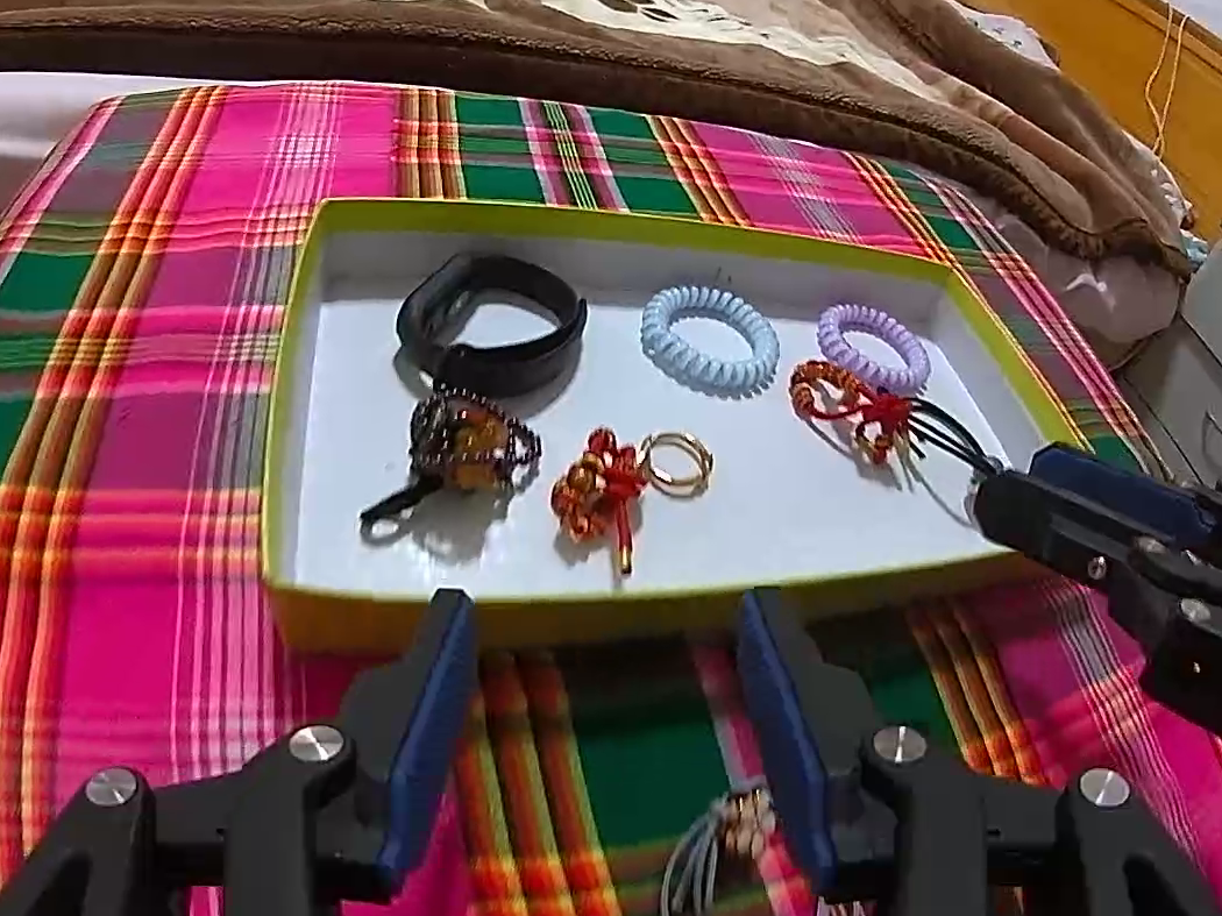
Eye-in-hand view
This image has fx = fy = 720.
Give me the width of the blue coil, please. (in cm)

5.3cm.

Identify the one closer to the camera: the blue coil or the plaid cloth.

The plaid cloth.

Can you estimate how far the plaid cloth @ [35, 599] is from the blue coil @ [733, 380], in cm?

23.0cm.

